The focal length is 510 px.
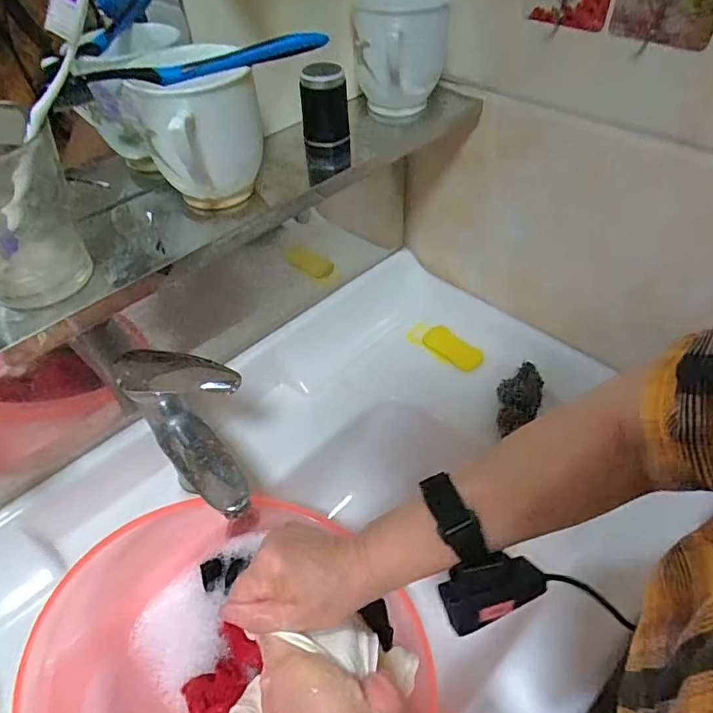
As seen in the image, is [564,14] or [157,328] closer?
[564,14]

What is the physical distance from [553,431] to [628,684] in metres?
0.160

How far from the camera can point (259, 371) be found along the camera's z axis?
2.058ft

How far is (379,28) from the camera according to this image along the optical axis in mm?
441

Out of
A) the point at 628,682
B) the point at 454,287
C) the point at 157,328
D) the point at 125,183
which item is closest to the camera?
the point at 628,682

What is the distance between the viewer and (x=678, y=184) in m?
0.436

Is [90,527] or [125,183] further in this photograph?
[90,527]

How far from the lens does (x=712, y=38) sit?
1.228 feet

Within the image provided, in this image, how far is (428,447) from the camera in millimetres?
589

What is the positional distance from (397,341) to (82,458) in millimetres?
393

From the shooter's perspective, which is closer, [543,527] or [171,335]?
[543,527]

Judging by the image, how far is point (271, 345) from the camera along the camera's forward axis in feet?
2.078

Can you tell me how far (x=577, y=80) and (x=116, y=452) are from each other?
57.3cm

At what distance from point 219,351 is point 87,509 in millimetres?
222

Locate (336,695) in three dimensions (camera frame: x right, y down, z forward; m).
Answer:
(-0.012, 0.196, 0.288)

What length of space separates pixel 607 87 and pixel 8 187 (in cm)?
46.4

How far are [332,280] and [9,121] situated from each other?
0.526 meters

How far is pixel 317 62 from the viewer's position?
0.431 metres

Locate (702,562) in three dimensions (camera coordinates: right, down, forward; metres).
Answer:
(0.182, 0.109, 0.268)

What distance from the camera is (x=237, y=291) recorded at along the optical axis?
23.39 inches

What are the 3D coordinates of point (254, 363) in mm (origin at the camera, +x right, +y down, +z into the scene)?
(-125, 10, 626)

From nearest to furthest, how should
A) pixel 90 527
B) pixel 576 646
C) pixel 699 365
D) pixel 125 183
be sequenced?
pixel 699 365 → pixel 576 646 → pixel 125 183 → pixel 90 527

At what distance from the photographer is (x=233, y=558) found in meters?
0.522
